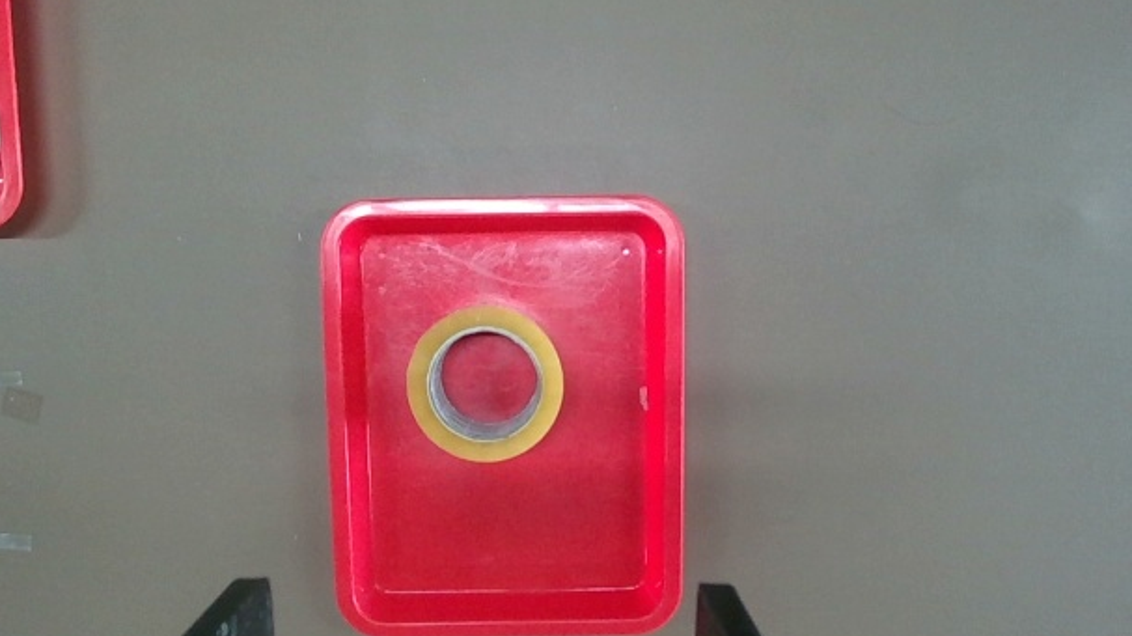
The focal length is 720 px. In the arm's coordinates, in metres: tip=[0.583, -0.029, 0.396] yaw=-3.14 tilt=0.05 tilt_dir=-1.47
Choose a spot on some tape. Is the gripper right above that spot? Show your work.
Tape: at (470, 439)
Spot straight below the gripper: (524, 382)
Error right in the picture ≈ -0.038 m
Error up in the picture ≈ -0.036 m
Picture right, in the arm's axes = (cos(yaw), sin(yaw)) = (cos(-3.14), sin(-3.14)) = (-1.000, -0.002)
Picture up, in the arm's axes = (-sin(yaw), cos(yaw)) = (0.002, -1.000)
Move = error right × picture right + error up × picture up = -0.038 × (-1.000, -0.002) + (-0.036) × (0.002, -1.000) = (0.038, 0.036) m
Goal = tip + move = (0.583, -0.029) + (0.038, 0.036) = (0.621, 0.007) m
Length of the move = √(0.038² + 0.036²) = 0.052 m
Lined up (within 0.02 m)? 0.052 ≥ 0.02, so no
